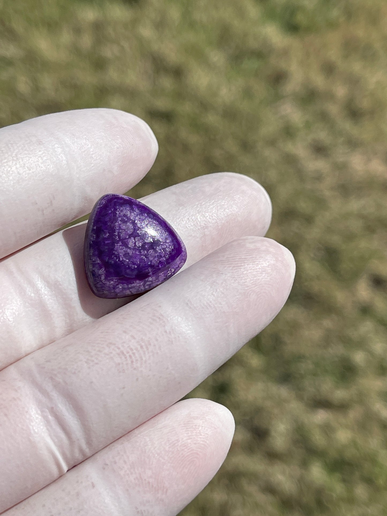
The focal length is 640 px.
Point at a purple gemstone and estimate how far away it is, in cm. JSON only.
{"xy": [129, 248], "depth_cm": 11.3}
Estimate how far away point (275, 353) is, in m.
0.147
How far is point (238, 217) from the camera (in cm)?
12.8
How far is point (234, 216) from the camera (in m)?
0.127
